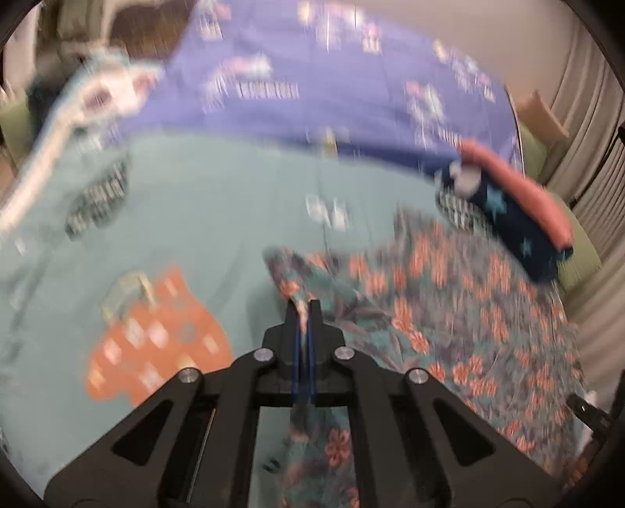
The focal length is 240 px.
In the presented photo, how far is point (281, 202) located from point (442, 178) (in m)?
0.380

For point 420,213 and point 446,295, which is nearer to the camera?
point 446,295

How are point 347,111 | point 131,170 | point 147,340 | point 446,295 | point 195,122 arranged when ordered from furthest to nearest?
point 347,111
point 195,122
point 131,170
point 446,295
point 147,340

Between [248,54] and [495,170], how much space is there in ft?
2.591

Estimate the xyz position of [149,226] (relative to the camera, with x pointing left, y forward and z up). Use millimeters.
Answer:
(172, 231, 24)

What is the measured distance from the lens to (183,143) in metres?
0.323

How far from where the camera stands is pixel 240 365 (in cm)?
6.9

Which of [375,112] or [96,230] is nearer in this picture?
[96,230]

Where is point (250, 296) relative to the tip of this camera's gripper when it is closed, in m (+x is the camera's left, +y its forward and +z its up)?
(0.038, 0.042, -0.001)

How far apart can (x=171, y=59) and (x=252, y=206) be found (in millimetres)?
833

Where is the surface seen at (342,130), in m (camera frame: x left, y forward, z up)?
(-0.090, 0.489, 0.261)

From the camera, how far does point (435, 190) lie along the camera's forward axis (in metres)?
0.358

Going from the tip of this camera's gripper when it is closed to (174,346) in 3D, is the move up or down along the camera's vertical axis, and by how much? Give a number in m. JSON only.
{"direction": "down", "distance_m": 0.036}

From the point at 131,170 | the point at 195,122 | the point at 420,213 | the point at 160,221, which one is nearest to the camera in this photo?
the point at 160,221

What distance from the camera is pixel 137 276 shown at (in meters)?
0.192

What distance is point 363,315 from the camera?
0.488 ft

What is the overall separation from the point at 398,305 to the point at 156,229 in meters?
0.250

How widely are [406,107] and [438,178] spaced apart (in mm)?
312

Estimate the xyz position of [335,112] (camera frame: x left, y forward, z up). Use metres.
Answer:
(-0.081, 0.524, 0.332)

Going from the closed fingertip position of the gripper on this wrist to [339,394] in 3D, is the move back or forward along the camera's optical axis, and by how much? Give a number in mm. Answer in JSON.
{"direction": "back", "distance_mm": 67}

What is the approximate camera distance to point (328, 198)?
25.7 centimetres

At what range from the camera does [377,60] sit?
0.626 meters

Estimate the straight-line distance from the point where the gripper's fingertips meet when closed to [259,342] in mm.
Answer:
44

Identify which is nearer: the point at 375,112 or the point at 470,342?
the point at 470,342

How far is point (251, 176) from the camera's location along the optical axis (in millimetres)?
270

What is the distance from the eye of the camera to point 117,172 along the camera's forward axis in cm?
30.3

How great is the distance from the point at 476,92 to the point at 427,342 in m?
1.139
